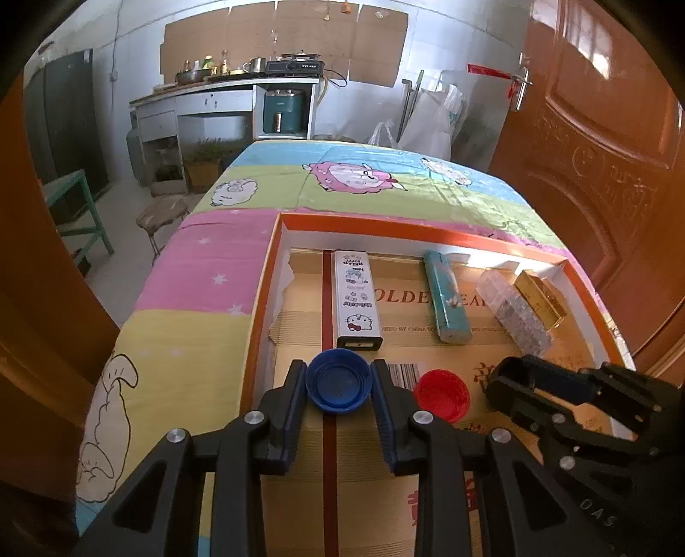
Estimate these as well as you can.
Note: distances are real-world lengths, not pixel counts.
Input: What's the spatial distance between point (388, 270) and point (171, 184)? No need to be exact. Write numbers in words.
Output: Seventy-five inches
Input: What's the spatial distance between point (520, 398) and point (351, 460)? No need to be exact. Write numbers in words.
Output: Four inches
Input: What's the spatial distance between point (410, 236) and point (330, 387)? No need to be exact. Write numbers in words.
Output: Five inches
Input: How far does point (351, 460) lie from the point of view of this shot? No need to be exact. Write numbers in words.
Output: Four inches
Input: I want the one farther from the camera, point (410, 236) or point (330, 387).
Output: Point (410, 236)
